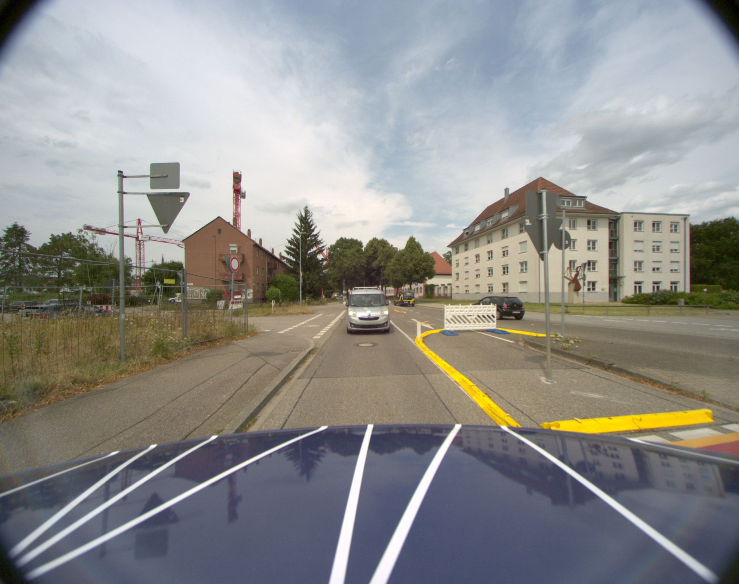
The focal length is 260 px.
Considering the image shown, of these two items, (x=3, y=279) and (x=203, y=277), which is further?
(x=3, y=279)

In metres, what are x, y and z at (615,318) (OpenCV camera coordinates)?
(15.57, 1.49, 16.49)

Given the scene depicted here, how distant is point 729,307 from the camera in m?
23.2

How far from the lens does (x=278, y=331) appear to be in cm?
1229

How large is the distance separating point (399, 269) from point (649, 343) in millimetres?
44709

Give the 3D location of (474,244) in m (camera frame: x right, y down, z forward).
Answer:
(18.86, -9.12, 47.06)

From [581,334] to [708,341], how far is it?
3.41m

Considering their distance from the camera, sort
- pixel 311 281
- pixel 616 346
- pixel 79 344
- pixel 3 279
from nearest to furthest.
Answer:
pixel 79 344, pixel 616 346, pixel 311 281, pixel 3 279

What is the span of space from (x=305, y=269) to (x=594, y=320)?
4413cm

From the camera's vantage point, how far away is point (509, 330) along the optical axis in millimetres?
11550

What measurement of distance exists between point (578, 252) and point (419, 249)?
21276mm

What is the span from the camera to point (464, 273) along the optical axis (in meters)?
50.9

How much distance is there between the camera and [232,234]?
1506 inches

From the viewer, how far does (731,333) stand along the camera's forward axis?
34.1 ft

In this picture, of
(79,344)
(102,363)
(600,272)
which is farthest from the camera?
(600,272)

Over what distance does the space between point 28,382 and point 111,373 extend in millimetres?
927

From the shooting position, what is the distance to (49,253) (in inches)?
2306

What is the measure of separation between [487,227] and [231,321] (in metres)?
43.7

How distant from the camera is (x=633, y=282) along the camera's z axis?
114ft

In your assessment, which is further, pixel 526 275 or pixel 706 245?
pixel 706 245

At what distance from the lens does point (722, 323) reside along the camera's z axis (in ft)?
46.1

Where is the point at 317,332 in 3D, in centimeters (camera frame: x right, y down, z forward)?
(-244, 171, 1183)

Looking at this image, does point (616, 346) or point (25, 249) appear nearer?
point (616, 346)
